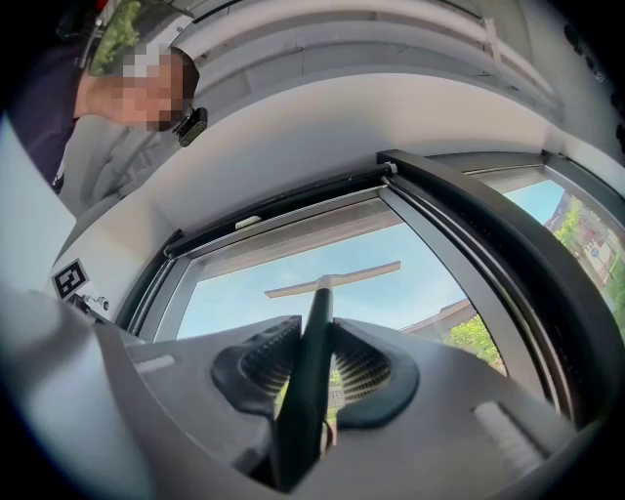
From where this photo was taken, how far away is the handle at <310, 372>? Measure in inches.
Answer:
The range from the camera to the handle at <310, 372> is 3.1 inches.
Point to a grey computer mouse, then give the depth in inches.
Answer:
This image doesn't seem to have a grey computer mouse in it.
